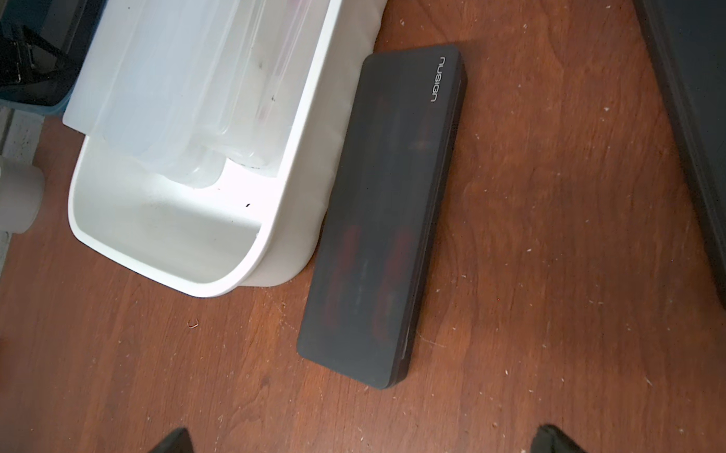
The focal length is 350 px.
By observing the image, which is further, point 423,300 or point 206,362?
point 206,362

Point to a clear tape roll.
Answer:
(10, 192)

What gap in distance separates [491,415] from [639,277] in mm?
96

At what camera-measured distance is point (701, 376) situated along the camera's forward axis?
5.71 inches

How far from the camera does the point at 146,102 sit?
0.23m

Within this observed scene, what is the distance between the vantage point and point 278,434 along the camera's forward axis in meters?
0.24

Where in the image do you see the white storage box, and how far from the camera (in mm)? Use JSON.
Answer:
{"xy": [185, 272], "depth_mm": 230}

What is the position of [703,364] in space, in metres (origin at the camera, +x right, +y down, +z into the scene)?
(0.146, 0.055, 0.146)

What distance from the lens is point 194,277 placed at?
216mm

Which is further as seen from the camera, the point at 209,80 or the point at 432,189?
the point at 209,80

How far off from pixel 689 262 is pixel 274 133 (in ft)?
0.81

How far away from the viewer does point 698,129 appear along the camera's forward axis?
0.15 metres

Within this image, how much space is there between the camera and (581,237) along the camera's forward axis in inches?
7.01

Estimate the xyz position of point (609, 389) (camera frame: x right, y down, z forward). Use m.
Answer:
(0.115, 0.071, 0.158)

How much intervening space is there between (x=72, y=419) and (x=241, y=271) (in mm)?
337

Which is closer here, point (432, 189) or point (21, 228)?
point (432, 189)

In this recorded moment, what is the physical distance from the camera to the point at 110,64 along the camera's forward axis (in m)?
0.27

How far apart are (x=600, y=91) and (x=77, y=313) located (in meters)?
0.52

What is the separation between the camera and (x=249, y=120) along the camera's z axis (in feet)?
0.79
